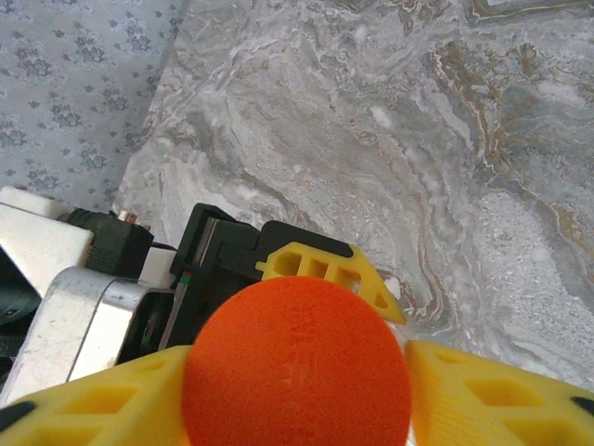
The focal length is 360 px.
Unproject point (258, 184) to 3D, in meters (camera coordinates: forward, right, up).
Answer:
(0.470, -0.051, 0.050)

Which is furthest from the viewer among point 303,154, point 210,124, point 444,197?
point 210,124

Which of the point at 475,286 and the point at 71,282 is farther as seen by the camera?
the point at 475,286

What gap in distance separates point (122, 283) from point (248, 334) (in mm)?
39

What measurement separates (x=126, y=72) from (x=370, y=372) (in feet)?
2.392

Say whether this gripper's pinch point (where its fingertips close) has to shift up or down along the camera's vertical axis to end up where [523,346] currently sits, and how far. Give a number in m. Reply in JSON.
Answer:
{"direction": "down", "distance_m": 0.063}

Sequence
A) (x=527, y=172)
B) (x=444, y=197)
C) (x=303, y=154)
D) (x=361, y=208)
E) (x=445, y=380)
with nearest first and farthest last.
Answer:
(x=445, y=380), (x=527, y=172), (x=444, y=197), (x=361, y=208), (x=303, y=154)

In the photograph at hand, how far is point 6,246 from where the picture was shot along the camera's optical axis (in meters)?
0.099

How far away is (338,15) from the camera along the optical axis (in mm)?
441

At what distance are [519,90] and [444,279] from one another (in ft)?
0.591

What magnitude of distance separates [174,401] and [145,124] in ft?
2.135

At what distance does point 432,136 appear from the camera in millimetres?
355

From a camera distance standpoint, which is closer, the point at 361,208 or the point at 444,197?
the point at 444,197

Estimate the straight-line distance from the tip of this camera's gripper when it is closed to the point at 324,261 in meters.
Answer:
0.059

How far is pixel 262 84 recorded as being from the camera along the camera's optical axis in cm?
49.4

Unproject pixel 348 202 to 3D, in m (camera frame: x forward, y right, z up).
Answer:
(0.395, 0.055, 0.023)

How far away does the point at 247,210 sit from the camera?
47.4cm

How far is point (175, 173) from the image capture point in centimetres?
57.0

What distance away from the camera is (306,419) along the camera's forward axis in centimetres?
7.3

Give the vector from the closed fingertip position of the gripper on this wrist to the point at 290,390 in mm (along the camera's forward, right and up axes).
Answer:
(-18, -3, 1)

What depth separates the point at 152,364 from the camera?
7.9cm

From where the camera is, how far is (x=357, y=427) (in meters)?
0.073

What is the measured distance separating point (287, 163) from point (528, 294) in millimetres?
287

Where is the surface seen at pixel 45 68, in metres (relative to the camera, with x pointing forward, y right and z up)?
(0.561, -0.396, 0.243)

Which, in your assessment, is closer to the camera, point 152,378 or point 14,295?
point 152,378

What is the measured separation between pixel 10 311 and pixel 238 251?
10.0 cm

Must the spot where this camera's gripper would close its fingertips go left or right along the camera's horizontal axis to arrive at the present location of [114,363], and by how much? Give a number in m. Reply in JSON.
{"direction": "left", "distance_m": 0.045}
